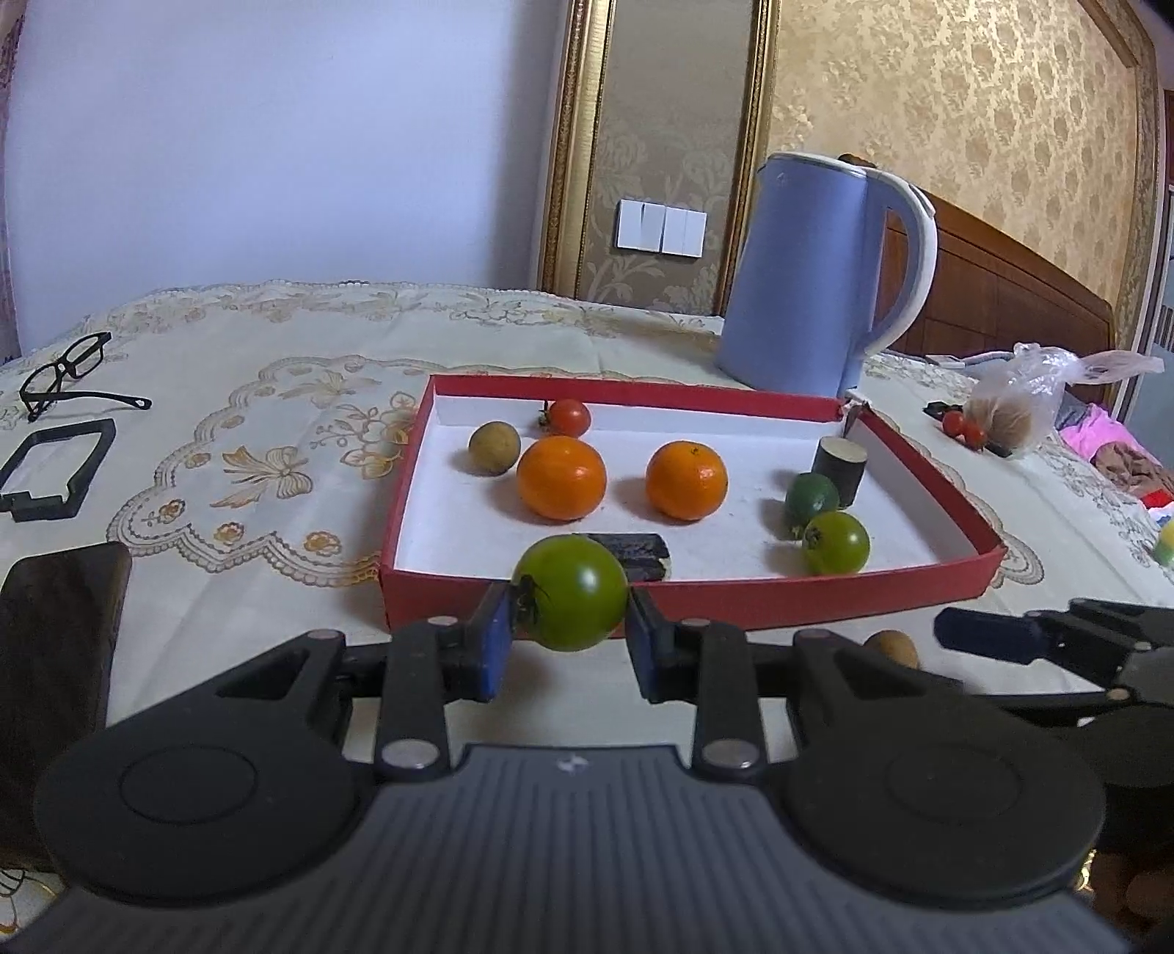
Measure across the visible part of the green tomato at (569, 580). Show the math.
Real span ≈ 3.2 cm
Endpoints: (564, 535), (577, 650)
Span in the image = √((577 - 564)² + (650 - 535)²) = 116 px
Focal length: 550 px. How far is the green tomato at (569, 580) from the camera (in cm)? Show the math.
Depth = focal length · real span / span in the image = 550 · 3.2 / 116 = 15.2 cm
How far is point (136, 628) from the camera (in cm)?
16.3
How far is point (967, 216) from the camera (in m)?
1.046
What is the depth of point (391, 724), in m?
0.066
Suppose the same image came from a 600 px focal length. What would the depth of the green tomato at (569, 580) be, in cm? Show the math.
Depth = focal length · real span / span in the image = 600 · 3.2 / 116 = 16.6 cm
